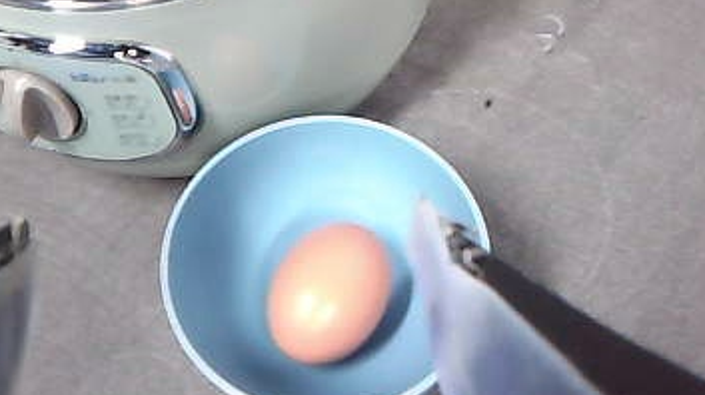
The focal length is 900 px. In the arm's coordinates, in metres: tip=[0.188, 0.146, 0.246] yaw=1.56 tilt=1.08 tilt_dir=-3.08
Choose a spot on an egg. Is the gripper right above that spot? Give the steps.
Egg: at (332, 282)
Spot straight below the gripper: below the picture
Gap right in the picture ≈ 0.013 m
Gap up in the picture ≈ 0.093 m
Picture right, in the arm's axes = (cos(yaw), sin(yaw)) = (cos(1.56), sin(1.56)) = (0.011, 1.000)
Picture up, in the arm's axes = (-sin(yaw), cos(yaw)) = (-1.000, 0.011)
Move = gap right · picture right + gap up · picture up = 0.013 · (0.011, 1.000) + 0.093 · (-1.000, 0.011) = (-0.093, 0.014) m
New position = tip + move = (0.188, 0.146) + (-0.093, 0.014) = (0.095, 0.160) m
Distance to move = √((-0.093)² + 0.014²) = 0.094 m
Lined up (within 0.02 m)? 0.094 ≥ 0.02, so no
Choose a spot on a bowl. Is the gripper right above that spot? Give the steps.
Bowl: at (292, 176)
Spot straight below the gripper: below the picture
Gap right in the picture ≈ -0.001 m
Gap up in the picture ≈ 0.145 m
Picture right, in the arm's axes = (cos(yaw), sin(yaw)) = (cos(1.56), sin(1.56)) = (0.011, 1.000)
Picture up, in the arm's axes = (-sin(yaw), cos(yaw)) = (-1.000, 0.011)
Move = gap right · picture right + gap up · picture up = -0.001 · (0.011, 1.000) + 0.145 · (-1.000, 0.011) = (-0.145, 0.001) m
New position = tip + move = (0.188, 0.146) + (-0.145, 0.001) = (0.043, 0.147) m
Distance to move = √((-0.145)² + 0.001²) = 0.145 m
Lined up (within 0.02 m)? 0.145 ≥ 0.02, so no
